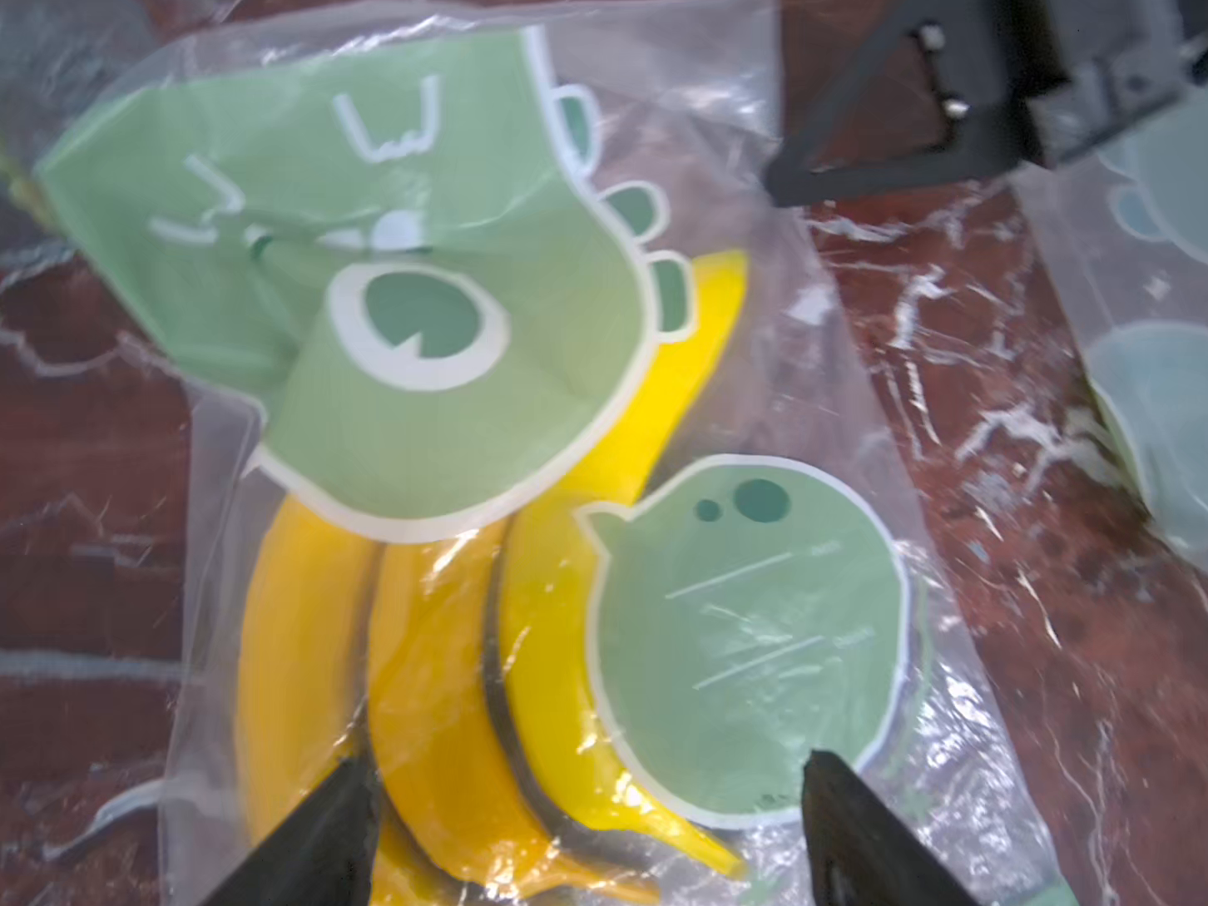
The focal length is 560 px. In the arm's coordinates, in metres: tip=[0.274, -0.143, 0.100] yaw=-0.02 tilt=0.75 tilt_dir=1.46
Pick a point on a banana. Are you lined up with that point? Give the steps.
Banana: pixel (551, 560)
Where the gripper would land, going straight down: (570, 725)
Offset right in the image ≈ -0.006 m
Offset up in the image ≈ 0.042 m
Image right, in the arm's axes = (cos(yaw), sin(yaw)) = (cos(-0.02), sin(-0.02)) = (1.000, -0.020)
Image up, in the arm's axes = (-sin(yaw), cos(yaw)) = (0.020, 1.000)
Move = offset right × image right + offset up × image up = -0.006 × (1.000, -0.020) + 0.042 × (0.020, 1.000) = (-0.005, 0.042) m
Goal = tip + move = (0.274, -0.143) + (-0.005, 0.042) = (0.269, -0.101) m
Distance to move = √((-0.005)² + 0.042²) = 0.042 m
Lined up (within 0.02 m)? 0.042 ≥ 0.02, so no
